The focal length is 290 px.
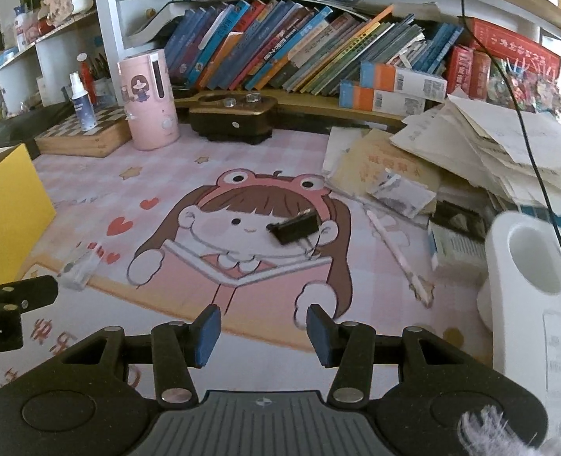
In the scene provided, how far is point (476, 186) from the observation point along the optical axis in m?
0.315

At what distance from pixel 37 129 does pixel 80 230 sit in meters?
0.512

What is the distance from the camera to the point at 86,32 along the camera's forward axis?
665 millimetres

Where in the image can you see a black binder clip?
(295,225)

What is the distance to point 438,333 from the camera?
196mm

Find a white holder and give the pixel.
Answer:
(526, 294)

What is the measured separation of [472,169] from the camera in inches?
11.53

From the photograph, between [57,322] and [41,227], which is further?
[41,227]

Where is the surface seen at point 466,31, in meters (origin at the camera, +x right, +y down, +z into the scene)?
(0.333, -0.347, 0.346)

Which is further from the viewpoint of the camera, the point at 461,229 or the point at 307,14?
the point at 307,14

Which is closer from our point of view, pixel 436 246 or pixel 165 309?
pixel 165 309

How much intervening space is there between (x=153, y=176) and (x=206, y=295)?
8.82 inches

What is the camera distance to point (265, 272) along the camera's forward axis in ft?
0.813

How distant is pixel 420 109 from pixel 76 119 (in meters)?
0.700

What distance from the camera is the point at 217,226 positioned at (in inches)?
11.50

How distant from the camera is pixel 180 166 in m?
0.389

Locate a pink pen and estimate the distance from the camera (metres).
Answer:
(398, 253), 0.259 metres

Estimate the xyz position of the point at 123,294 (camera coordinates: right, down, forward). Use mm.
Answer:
(-139, 58, 228)

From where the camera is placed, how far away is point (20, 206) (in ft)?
0.815

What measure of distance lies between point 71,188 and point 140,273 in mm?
254
